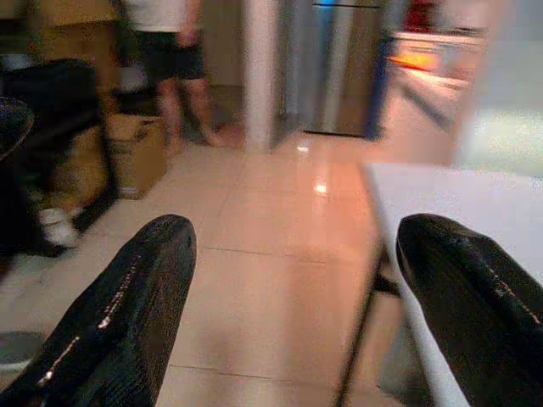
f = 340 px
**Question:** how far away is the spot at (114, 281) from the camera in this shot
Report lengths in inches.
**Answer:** I'd say 2.6 inches.

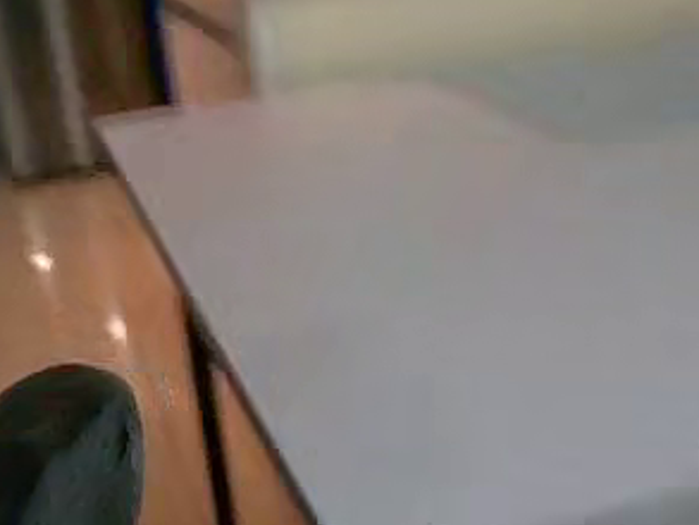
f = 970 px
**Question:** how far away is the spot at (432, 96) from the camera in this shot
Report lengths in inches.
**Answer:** I'd say 34.2 inches.

